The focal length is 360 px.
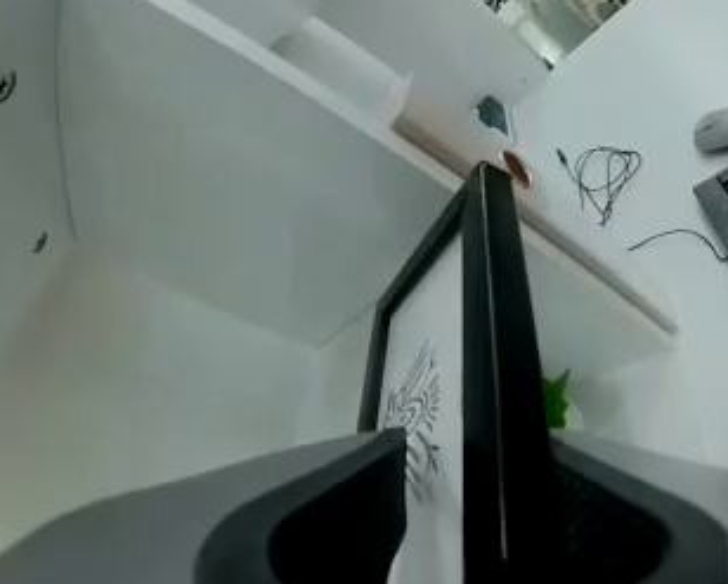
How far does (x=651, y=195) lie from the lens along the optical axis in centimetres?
32.8

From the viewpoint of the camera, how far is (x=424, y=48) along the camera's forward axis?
0.686 meters

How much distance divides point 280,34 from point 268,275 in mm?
552

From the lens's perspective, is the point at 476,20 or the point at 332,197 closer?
the point at 332,197

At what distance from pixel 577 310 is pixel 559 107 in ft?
1.888

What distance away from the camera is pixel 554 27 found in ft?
5.451

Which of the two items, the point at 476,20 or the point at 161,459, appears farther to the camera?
the point at 476,20

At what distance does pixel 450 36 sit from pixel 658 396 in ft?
2.558

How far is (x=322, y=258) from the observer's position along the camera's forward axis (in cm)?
22.1

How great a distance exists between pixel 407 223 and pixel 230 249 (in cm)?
11.8

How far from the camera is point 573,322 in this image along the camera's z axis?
236mm

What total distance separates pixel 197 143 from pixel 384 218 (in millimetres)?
100

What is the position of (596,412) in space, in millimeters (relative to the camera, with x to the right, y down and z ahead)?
(223, 128, 299)

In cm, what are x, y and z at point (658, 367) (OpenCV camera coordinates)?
(26.8, 8.0, 25.8)

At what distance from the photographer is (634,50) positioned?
422mm

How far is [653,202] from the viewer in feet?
1.057

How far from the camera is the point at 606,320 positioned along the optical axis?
0.228 metres

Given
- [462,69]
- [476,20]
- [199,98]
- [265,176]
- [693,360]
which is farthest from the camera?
[462,69]

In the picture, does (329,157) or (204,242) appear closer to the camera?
(329,157)

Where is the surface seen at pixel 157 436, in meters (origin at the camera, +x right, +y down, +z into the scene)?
(-0.185, 0.126, 0.306)

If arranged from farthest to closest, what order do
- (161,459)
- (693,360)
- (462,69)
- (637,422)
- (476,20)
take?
(462,69)
(476,20)
(161,459)
(637,422)
(693,360)

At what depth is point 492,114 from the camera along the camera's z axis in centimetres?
69.6

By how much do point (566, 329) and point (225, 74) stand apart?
10.56 inches
